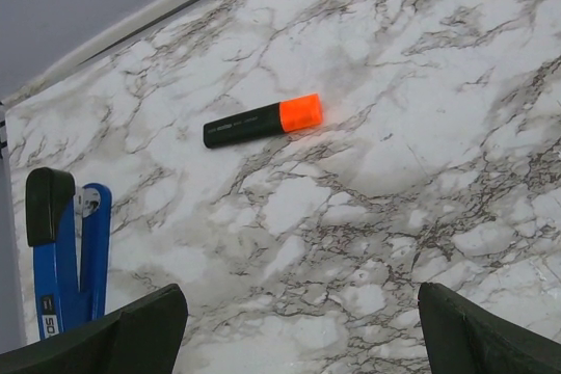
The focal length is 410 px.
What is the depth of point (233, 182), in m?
0.35
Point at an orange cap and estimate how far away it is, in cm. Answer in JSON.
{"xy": [300, 112], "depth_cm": 33.0}
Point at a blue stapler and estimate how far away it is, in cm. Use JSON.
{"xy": [62, 213], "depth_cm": 32.2}
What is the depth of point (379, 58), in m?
0.34
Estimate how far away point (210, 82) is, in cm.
38.2
